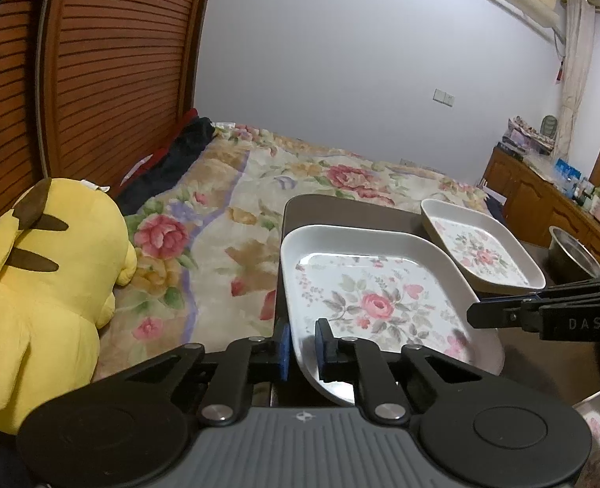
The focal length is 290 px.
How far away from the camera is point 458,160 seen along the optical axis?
1.910 m

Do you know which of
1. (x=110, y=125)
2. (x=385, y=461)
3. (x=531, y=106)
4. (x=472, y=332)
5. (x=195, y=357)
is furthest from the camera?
(x=531, y=106)

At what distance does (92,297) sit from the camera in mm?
321

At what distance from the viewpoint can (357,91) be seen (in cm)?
169.0

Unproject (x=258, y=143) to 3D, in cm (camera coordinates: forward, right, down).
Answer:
(111.5, -16.7, -40.4)

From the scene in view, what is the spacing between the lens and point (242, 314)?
1.555 ft

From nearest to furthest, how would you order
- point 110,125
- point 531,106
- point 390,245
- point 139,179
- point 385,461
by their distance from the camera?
point 385,461, point 390,245, point 110,125, point 139,179, point 531,106

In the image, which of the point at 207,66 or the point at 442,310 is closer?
the point at 442,310

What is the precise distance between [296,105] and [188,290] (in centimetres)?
162.5

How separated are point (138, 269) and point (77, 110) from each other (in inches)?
13.51

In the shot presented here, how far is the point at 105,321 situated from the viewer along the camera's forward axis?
1.156 feet

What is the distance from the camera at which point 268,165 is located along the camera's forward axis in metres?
0.994

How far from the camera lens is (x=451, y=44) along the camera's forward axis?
1.421m

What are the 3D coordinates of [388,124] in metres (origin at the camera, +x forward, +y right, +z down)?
(1.809, 0.595, -0.817)

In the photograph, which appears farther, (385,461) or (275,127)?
(275,127)

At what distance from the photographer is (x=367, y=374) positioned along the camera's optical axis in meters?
0.073

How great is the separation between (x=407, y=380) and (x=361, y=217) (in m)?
0.229

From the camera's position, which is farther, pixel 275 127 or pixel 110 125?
pixel 275 127

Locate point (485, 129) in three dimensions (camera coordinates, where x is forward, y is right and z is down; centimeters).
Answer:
(173.8, 137.5, -87.7)

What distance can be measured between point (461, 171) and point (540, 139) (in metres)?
0.710

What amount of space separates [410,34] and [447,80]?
16.29 inches

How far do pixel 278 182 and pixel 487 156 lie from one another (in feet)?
6.131

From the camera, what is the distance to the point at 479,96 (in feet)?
5.264
